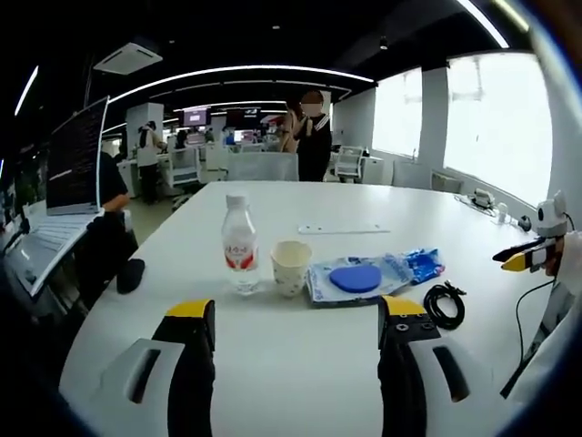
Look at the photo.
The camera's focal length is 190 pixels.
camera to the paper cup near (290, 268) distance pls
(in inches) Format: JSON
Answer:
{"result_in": 11.1}
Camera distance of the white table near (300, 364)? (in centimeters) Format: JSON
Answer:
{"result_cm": 19.8}
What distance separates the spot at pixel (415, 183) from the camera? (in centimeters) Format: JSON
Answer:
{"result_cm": 142.3}
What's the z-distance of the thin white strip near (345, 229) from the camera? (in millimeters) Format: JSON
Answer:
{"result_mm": 570}
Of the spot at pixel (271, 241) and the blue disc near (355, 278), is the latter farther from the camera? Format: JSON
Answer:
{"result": false}
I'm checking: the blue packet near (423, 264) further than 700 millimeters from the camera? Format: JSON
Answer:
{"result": false}
